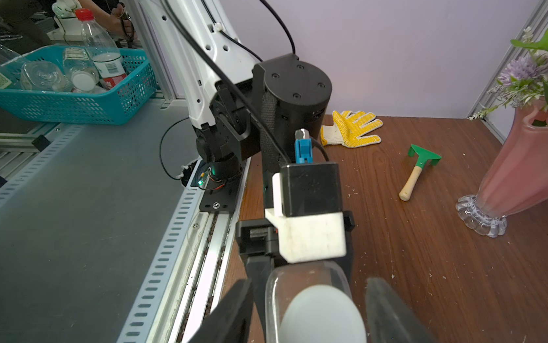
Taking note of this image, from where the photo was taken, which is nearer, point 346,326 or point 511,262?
point 346,326

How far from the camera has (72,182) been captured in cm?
55.8

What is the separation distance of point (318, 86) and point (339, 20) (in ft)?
1.54

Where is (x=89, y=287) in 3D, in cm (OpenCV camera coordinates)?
(-29.5, 17.4, 40.3)

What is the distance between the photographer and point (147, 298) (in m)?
0.38

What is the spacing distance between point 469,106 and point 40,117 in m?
1.29

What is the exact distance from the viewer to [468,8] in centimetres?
48.1

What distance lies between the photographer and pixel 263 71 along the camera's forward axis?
0.20 metres

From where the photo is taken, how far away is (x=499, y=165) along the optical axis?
33.4cm

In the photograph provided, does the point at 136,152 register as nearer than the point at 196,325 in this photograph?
No

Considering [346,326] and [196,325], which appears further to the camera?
[196,325]

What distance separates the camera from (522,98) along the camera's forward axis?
26.8 centimetres

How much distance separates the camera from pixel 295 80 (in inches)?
7.81

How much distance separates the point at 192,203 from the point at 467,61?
0.81 m

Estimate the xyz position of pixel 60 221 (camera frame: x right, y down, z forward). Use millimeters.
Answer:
(-413, 90, 490)

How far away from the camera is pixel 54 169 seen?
0.59m

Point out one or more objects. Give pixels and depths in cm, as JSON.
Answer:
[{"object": "plain white cap", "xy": [321, 325], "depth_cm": 9.3}]

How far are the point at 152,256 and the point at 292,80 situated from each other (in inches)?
15.52
